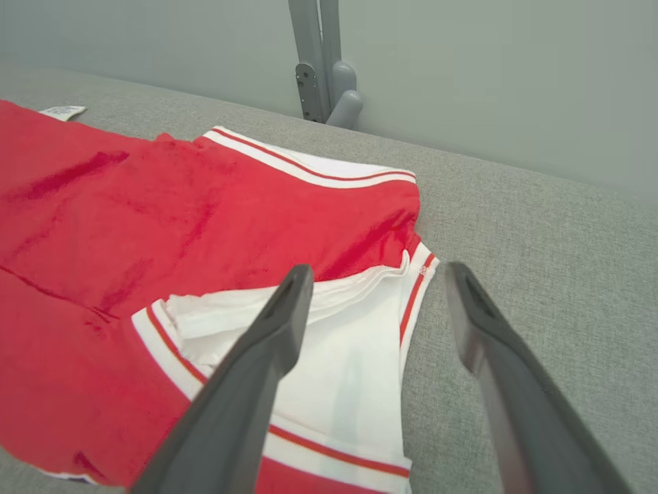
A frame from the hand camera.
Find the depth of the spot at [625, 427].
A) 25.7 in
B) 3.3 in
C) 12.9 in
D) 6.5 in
D
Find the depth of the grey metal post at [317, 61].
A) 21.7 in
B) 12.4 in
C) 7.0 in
A
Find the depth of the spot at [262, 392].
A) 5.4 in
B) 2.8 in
B
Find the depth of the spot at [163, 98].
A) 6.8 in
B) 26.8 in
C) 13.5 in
C
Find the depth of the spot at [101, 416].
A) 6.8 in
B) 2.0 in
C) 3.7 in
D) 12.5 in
A
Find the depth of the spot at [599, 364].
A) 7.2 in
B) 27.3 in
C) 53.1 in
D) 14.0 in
A
